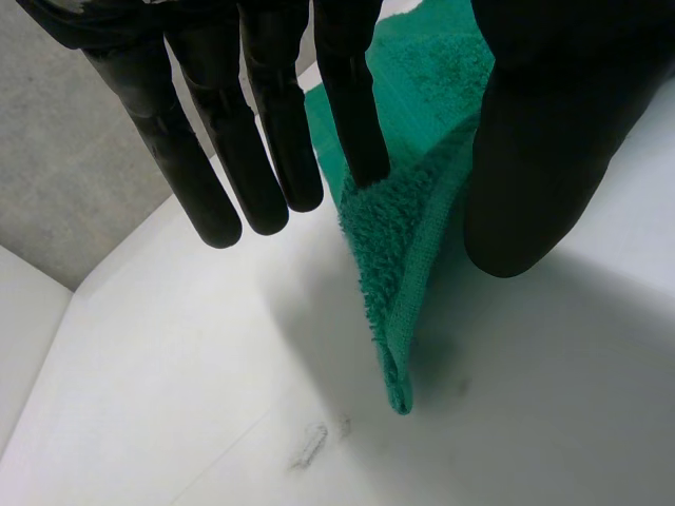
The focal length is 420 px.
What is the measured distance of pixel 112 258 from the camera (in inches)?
23.14

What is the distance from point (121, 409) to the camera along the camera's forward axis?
0.810ft

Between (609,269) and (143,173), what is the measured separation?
625mm

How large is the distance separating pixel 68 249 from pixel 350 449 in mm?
633

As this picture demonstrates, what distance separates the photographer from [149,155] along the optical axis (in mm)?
603

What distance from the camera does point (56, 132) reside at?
55.3 centimetres

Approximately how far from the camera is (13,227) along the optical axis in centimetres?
57.4

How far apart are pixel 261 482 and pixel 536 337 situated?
102 mm

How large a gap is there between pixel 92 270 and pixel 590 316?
68.2cm

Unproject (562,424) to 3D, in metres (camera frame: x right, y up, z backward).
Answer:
(0.055, -0.041, -0.101)

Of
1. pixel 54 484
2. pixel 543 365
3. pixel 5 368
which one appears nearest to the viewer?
pixel 543 365

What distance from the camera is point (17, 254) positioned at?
58.8 cm

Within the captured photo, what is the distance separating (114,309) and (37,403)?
0.102 meters

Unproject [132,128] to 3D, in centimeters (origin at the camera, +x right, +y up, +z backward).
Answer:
(-29.3, 18.3, -58.4)

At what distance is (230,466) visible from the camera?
6.10 inches

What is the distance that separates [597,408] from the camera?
9.9 centimetres

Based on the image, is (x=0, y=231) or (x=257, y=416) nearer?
(x=257, y=416)

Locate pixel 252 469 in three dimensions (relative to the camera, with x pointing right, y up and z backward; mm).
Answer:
(-31, -76, -146)

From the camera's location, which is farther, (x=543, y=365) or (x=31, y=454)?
(x=31, y=454)

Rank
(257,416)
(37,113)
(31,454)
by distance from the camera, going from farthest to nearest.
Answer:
(37,113), (31,454), (257,416)

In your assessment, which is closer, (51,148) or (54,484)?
(54,484)

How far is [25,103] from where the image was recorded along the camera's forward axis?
0.530 metres
